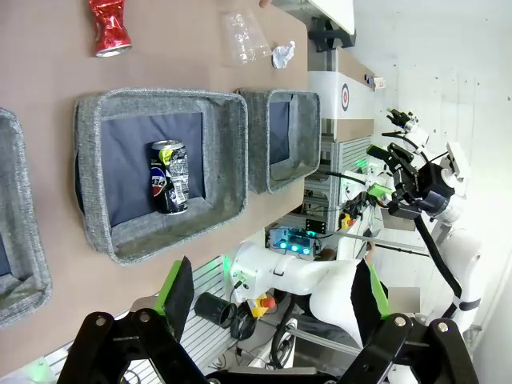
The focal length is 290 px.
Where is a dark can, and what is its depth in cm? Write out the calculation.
Pixel: (170, 166)
Endpoints: (151, 177), (187, 176)
Size in pixels = sqrt((187 - 151)**2 + (177 - 176)**2) = 36 px
Physical size ~ 5.8 cm
Depth = focal length * physical size / size in pixels = 290 * 5.8 / 36 = 46.7 cm
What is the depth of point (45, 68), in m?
0.27
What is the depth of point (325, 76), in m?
1.64
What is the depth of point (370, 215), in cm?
248.6
